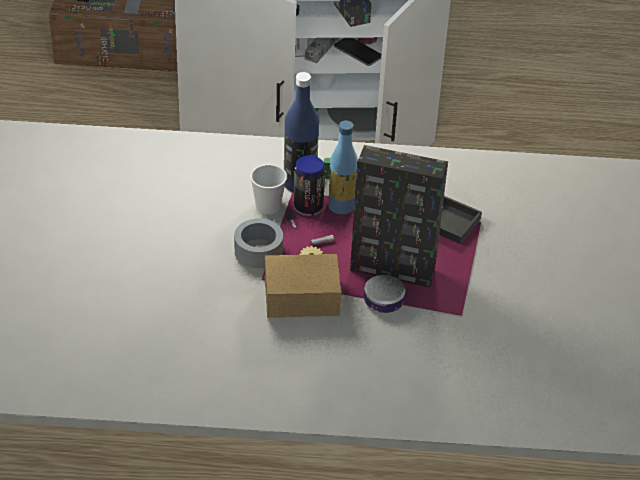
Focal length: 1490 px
(1) the camera and the can at pixel column 384, row 294 less than 400 centimeters apart?
Solution: Yes
(2) What depth does the camera see the cup at pixel column 268, row 187 at, in cm? Reply in plain English.
Solution: It's 323 centimeters away.
(3) Is the separation between pixel column 422, row 260 and the camera under 480 centimeters?
Solution: Yes
(4) Depth to the jar at pixel column 309, row 185, please. (Unit: cm) Reply in plain English.
Solution: Depth: 323 centimeters.
(5) Give me the range from the camera to pixel column 356, row 137. (Unit: cm) Reply in plain English.
Solution: It's 487 centimeters away.
(6) Distance of pixel column 163, row 200 from the lens, in cm? Reply in plain English.
Solution: Pixel column 163, row 200 sits about 332 centimeters away.
(7) What's the camera depth reading for pixel column 266, row 272, in cm? Reply in plain English.
Solution: That's 307 centimeters.
(8) How far is pixel column 350, row 193 from me, looking through this camera, in cm? Reply in plain English.
Solution: It's 327 centimeters away.
